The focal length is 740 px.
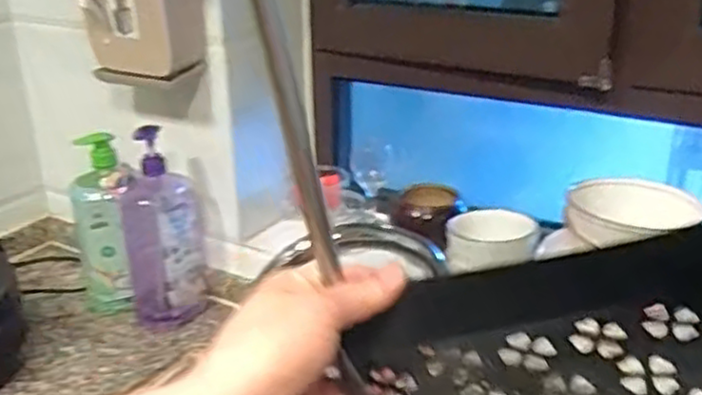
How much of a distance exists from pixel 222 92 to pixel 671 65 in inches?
23.98

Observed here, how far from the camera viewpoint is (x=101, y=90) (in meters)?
1.171

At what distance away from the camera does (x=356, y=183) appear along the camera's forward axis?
1.136 metres

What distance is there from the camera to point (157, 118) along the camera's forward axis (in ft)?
3.638

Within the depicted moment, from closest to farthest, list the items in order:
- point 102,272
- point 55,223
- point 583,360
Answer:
point 583,360 < point 102,272 < point 55,223

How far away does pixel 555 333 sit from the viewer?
0.403 m

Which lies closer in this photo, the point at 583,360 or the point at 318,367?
the point at 318,367

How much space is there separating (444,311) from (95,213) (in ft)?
2.628

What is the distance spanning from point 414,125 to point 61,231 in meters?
0.692

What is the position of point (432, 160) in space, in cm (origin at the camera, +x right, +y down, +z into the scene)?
(13.5, -6.1, 122.0)

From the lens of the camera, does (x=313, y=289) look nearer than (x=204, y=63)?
Yes

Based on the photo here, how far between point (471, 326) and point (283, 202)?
2.497 feet

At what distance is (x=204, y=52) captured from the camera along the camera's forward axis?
102.1 cm

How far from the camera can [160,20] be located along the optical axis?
0.987 meters

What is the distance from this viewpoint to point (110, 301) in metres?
1.138

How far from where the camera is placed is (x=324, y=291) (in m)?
0.365

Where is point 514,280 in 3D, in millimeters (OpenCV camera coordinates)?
(88, 45, 399)

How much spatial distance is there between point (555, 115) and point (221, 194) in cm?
51.6

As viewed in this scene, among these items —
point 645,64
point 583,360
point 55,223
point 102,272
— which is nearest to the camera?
point 583,360

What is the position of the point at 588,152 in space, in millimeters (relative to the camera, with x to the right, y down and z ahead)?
(338, -64, 1050)

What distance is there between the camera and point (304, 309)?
0.358 m

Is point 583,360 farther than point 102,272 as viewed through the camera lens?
No

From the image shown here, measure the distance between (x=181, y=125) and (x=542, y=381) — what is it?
83.8cm
